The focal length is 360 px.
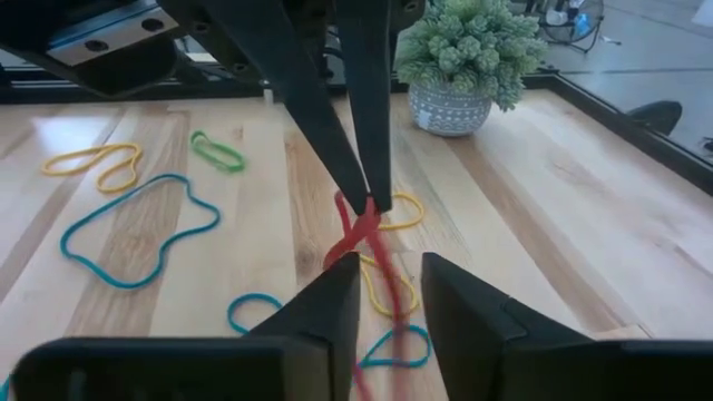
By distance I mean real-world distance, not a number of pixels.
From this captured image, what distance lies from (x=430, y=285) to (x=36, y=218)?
320 millimetres

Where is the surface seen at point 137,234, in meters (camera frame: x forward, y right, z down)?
(0.269, -0.165, 0.023)

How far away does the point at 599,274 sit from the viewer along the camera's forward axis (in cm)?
26.6

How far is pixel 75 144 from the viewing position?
1.175ft

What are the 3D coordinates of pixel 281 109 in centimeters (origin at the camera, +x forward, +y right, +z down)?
(44.1, -9.4, -11.4)

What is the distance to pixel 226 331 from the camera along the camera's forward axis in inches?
8.42

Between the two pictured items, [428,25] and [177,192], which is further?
[428,25]

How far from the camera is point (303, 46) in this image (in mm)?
96

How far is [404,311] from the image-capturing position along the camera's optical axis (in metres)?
0.232

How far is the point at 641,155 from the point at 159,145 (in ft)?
1.718

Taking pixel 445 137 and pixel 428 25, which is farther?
pixel 445 137

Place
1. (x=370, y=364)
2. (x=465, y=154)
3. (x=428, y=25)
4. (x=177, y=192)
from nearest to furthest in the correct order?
1. (x=370, y=364)
2. (x=177, y=192)
3. (x=428, y=25)
4. (x=465, y=154)

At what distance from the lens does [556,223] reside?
1.011ft

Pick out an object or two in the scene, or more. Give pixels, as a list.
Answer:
- red rubber band (381, 257)

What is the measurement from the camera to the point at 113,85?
0.141 meters

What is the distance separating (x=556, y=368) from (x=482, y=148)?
1.239 ft

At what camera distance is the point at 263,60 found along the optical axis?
9.7 centimetres

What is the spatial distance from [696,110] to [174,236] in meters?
3.123
